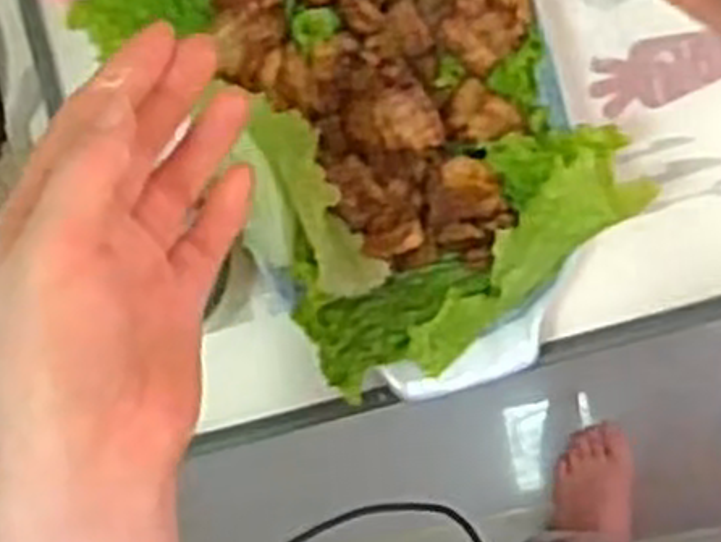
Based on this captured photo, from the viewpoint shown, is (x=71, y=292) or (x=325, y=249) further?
(x=325, y=249)

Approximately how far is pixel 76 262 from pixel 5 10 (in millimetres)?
410

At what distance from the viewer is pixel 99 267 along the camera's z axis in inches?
15.09

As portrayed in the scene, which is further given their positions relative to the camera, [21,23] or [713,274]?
[21,23]

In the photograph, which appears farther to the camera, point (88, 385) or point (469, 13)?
point (469, 13)

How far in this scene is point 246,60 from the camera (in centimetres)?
63.3

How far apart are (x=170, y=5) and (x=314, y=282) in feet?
0.523

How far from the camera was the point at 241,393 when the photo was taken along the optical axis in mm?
656

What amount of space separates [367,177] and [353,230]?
0.027 m

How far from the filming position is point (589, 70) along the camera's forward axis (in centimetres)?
65.3

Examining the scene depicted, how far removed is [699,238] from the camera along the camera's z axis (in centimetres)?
63.2

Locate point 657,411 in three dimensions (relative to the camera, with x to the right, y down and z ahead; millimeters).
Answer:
(368, 173, 1505)

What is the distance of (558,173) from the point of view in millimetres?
590

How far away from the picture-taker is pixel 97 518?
37.8 centimetres

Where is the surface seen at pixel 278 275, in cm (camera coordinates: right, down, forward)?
(-4.1, 0.3, 64.0)

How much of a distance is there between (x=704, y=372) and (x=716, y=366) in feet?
0.059

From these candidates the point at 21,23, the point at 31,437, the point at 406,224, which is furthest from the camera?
the point at 21,23

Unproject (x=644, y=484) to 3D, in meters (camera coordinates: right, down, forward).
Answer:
(0.354, 0.265, 1.509)

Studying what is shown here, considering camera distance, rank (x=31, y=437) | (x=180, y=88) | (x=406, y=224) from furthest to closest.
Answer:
(x=406, y=224), (x=180, y=88), (x=31, y=437)

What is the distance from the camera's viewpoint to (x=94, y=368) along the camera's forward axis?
0.378 metres

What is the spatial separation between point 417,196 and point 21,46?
26.8cm

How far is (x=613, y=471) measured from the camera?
1.487 meters

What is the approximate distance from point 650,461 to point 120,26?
3.430ft
